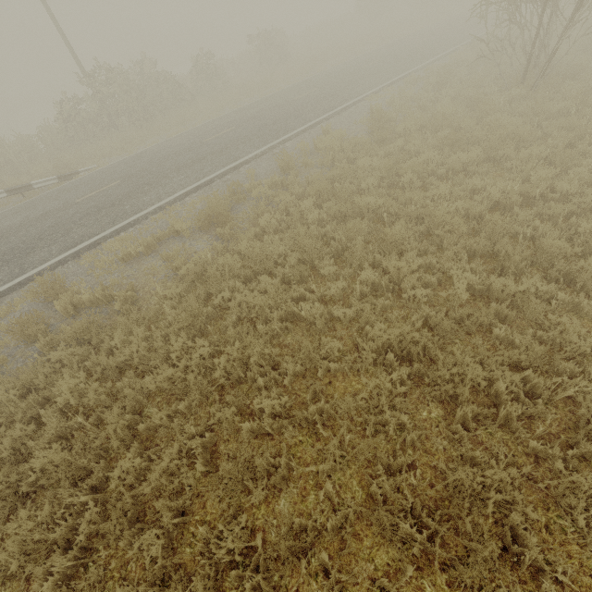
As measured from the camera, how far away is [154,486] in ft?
11.3

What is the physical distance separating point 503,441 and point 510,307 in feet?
7.16

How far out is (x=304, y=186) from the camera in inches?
356

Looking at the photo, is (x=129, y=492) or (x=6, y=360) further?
(x=6, y=360)

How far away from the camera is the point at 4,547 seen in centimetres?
377

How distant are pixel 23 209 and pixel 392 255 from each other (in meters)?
14.3

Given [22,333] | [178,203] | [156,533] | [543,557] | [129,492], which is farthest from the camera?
[178,203]

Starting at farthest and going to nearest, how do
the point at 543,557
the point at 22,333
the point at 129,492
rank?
the point at 22,333 > the point at 129,492 > the point at 543,557

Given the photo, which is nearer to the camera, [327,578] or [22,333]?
[327,578]

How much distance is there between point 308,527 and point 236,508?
3.09 ft

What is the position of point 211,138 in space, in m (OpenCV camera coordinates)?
(-3.87, -7.22, 13.55)

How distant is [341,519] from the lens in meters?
3.20

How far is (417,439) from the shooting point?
362 cm

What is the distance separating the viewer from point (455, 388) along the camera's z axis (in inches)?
151

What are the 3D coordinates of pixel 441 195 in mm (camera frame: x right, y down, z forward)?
(3340, -2301, 6785)

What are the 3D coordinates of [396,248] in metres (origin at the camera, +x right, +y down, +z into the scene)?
(2.05, -0.98, 6.06)

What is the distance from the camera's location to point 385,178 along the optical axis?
8.08 metres

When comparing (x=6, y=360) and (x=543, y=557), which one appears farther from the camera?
(x=6, y=360)

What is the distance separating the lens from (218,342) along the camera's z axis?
4.98 metres

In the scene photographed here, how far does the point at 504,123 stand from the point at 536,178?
330 cm

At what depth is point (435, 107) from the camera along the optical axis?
11.4 m
